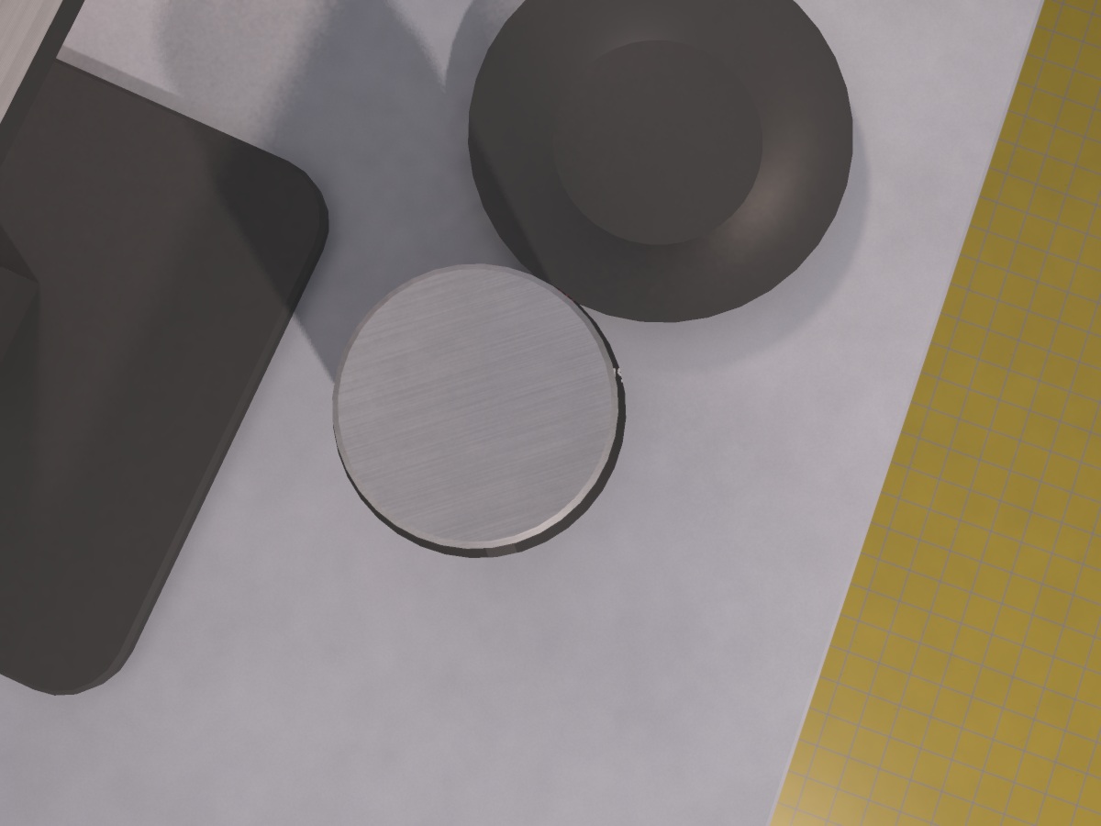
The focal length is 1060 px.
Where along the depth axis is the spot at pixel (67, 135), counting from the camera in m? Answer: 0.41 meters
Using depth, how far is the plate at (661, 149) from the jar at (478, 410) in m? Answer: 0.17 meters
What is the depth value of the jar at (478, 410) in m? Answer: 0.30 meters
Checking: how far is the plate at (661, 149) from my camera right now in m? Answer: 0.41 meters
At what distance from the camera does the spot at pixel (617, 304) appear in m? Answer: 0.40 meters
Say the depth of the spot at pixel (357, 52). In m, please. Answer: 0.42 meters
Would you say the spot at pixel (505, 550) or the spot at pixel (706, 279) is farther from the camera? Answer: the spot at pixel (706, 279)
